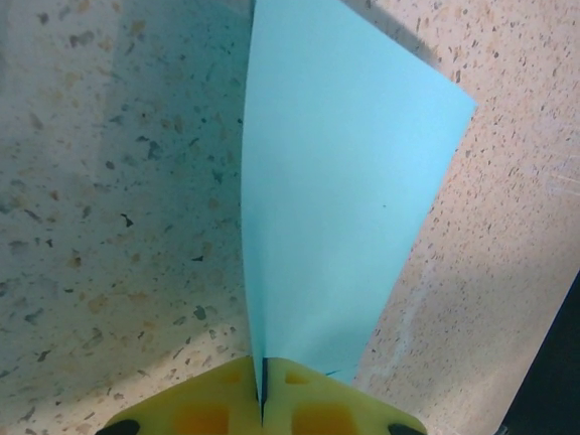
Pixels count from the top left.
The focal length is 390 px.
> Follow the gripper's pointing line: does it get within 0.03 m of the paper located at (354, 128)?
Nope
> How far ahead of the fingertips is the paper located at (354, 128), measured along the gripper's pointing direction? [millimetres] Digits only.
48
